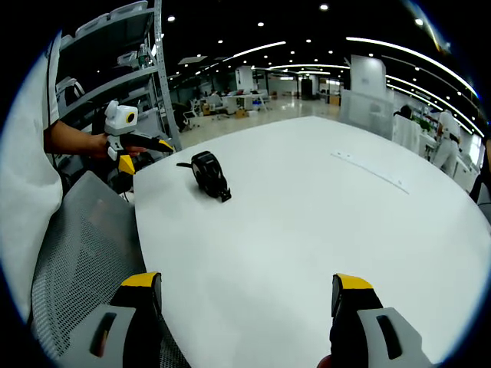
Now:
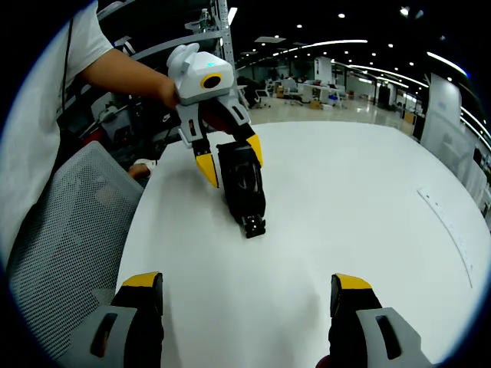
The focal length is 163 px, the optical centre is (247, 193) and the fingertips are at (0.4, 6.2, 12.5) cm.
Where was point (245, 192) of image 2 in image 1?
[213, 179]
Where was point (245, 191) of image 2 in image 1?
[212, 179]
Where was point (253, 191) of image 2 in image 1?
[218, 177]
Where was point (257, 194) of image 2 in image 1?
[221, 179]
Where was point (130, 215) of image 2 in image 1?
[129, 228]
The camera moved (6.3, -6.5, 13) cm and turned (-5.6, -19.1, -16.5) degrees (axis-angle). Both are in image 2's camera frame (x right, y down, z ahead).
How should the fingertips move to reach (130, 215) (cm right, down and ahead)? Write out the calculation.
Same point in image 1: (129, 228)
Lens distortion: large, but it has little effect on this depth
Corrected for the turn = (129, 228) rotated by (5.6, 19.1, 16.5) degrees = (196, 185)
Disparity in x = 196 − 130 = 66 px
Pixels from centre = 196 − 247 = -51 px
Depth = (focal length × move right − pixels from centre × move ahead) ÷ disparity = (163 × 6.3 − (-51) × 13) ÷ 66 = (1026.9 − (-663)) ÷ 66 = 1689.9 ÷ 66 = 25.6 cm
Right of the camera ≈ -23.0 cm
Down from the camera ≈ 4.3 cm
From the fingertips = (right, down, depth) − fingertips = (-23.0, 4.3, 25.6) − (0.4, 6.2, 12.5) = (-23.4, -1.9, 13.1) cm
Between the fingers? no
